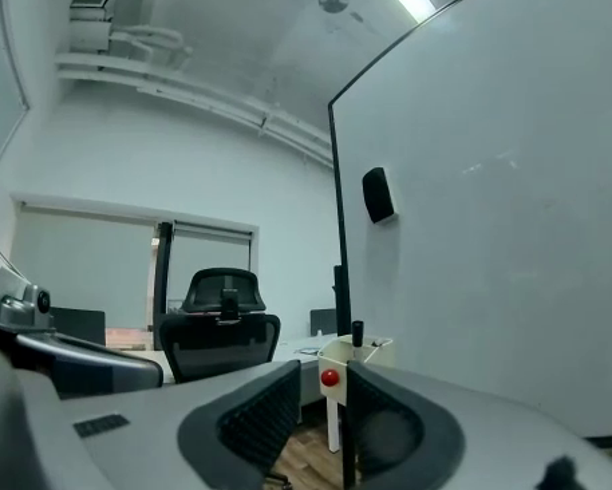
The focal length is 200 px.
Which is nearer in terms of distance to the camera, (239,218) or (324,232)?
(239,218)

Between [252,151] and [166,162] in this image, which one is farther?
[252,151]

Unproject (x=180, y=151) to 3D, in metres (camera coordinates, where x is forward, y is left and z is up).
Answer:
(1.622, 1.132, 0.847)

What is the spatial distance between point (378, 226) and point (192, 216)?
1.63m

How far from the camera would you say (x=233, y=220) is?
179.1cm

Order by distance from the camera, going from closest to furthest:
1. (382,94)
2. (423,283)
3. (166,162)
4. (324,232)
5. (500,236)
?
(500,236) < (423,283) < (382,94) < (166,162) < (324,232)

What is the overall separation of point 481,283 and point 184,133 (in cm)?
229.4

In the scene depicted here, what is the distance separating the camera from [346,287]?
0.46m

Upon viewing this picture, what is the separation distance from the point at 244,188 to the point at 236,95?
87.8 cm

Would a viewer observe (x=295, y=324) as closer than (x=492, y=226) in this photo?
No

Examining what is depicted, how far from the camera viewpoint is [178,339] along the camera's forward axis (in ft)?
2.21

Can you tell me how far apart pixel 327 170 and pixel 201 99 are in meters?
1.70

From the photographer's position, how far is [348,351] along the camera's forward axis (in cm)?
35.3

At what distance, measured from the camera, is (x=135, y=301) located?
4.271 feet

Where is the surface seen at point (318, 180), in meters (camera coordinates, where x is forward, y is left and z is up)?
(2.524, -0.146, 0.825)

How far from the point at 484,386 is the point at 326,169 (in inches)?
108.84

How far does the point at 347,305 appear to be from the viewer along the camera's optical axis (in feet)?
1.46

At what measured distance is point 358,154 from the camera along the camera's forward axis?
48.4 cm

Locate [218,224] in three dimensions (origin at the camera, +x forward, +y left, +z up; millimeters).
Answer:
(1753, 776, 192)

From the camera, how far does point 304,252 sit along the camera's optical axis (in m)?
2.15

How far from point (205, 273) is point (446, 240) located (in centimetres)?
82.5

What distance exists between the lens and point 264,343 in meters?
0.87

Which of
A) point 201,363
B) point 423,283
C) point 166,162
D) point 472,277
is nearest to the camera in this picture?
point 472,277
